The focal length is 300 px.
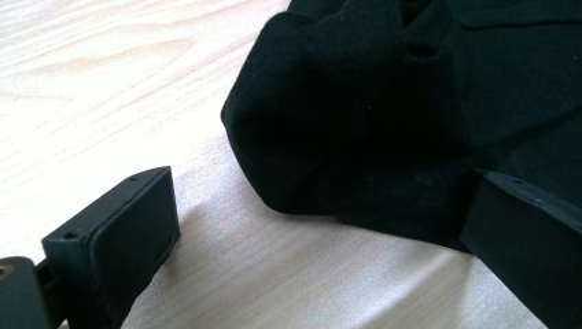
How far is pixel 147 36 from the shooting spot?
0.138 metres

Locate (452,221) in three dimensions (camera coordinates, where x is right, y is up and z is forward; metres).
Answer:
(0.047, -0.017, 0.087)

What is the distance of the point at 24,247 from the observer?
95mm

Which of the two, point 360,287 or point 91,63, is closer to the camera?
point 360,287

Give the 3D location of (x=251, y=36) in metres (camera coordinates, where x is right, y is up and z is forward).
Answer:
(-0.018, 0.060, 0.139)

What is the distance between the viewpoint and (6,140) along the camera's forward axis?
112 mm

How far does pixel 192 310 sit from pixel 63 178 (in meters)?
0.067

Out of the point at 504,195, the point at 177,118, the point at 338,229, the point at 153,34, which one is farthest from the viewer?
the point at 153,34

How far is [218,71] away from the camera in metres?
0.129

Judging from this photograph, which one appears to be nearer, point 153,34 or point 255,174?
point 255,174

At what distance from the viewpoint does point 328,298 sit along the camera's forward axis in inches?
3.54

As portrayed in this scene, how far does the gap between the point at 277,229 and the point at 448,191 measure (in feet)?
0.176

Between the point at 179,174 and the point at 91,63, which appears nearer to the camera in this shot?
the point at 179,174

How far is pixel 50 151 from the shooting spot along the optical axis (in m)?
0.110

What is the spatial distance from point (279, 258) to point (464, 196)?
5.9 cm

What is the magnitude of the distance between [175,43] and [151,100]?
0.033m

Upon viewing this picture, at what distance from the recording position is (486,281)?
0.304ft

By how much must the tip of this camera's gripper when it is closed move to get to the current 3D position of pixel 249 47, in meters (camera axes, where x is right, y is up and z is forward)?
(-0.029, 0.061, 0.022)

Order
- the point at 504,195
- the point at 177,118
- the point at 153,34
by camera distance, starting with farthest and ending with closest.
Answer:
1. the point at 153,34
2. the point at 177,118
3. the point at 504,195

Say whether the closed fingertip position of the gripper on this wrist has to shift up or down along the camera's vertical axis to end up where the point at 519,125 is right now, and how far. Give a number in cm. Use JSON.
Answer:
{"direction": "up", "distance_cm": 2.1}

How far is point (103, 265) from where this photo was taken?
0.058m

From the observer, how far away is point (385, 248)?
9.6 centimetres

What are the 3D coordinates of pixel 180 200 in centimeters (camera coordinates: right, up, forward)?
(-3.8, -1.2, 10.3)

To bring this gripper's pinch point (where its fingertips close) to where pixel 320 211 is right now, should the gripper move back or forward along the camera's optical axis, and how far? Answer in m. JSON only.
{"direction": "back", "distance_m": 0.024}

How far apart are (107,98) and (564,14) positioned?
8.08 inches

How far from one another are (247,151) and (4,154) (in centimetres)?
10.1

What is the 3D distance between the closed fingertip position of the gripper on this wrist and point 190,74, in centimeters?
7.2
